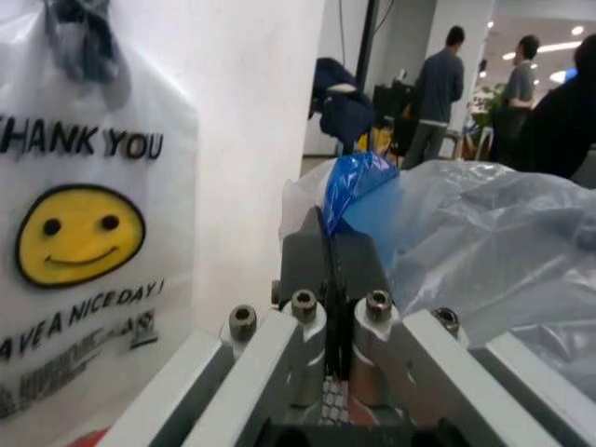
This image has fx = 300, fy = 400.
From the viewpoint of this photo, pixel (104, 282) is 356mm away.
Going straight from pixel (66, 231) to pixel (42, 87) covers 107mm.
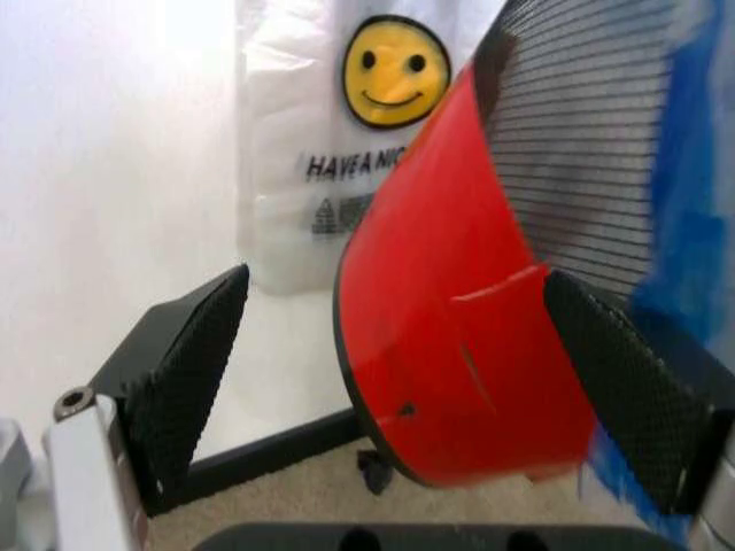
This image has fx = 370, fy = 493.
From the viewpoint of this photo, pixel (559, 330) is 115mm away.
Going straight from pixel (505, 331) to pixel (559, 330) covers 42mm.
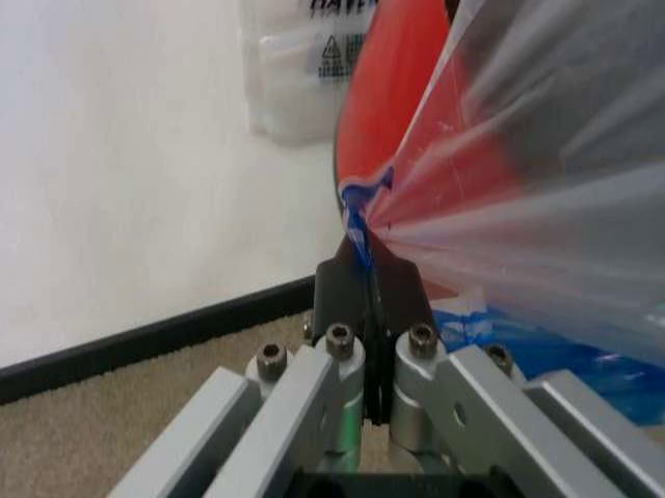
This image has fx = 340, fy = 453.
From the viewpoint of this photo, pixel (59, 67) is 315mm away.
Going straight from pixel (516, 438) to pixel (59, 67) covers 417mm.
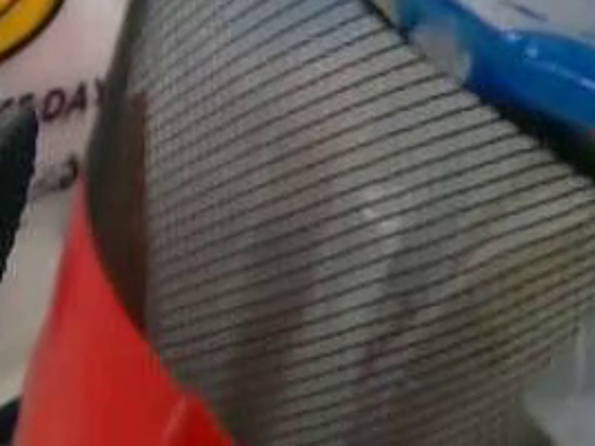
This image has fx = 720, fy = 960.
From the viewpoint of this photo, pixel (12, 371) is 461mm away.
Going straight from pixel (18, 7) to pixel (58, 171) covers 85mm.
